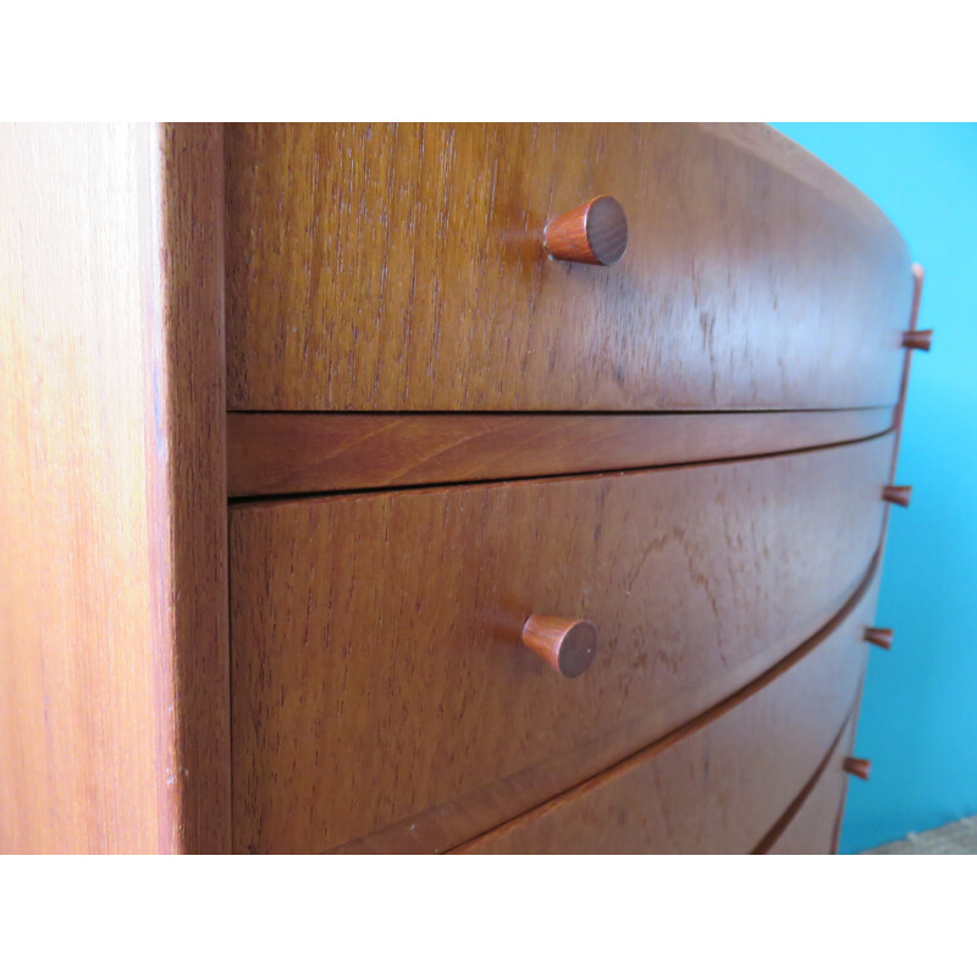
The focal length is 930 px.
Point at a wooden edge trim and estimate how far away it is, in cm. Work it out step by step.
Pixel: (187, 480)
Edge pixels: (182, 123), (197, 851)
Apparent size = sqrt((197 - 182)^2 + (851 - 123)^2) = 728 px
Physical size: about 22.2 cm
Depth = focal length * physical size / apparent size = 930 * 22.2 / 728 = 28.4 cm
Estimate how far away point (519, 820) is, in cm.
40.6
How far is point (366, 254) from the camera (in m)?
0.315
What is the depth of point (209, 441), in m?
0.285
